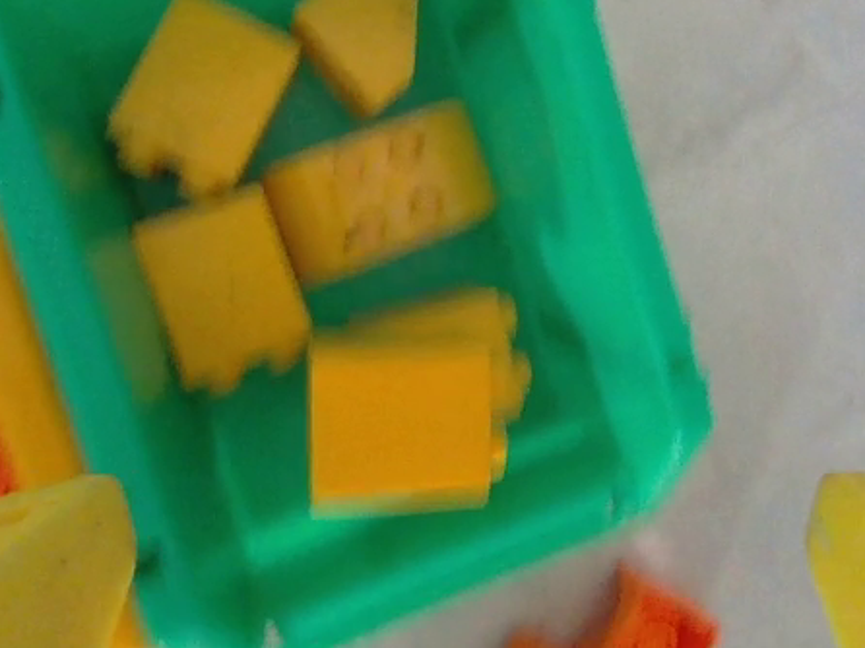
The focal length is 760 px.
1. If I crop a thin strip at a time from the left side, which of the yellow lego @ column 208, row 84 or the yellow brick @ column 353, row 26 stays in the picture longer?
the yellow brick
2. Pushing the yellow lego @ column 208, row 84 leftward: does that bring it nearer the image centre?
no
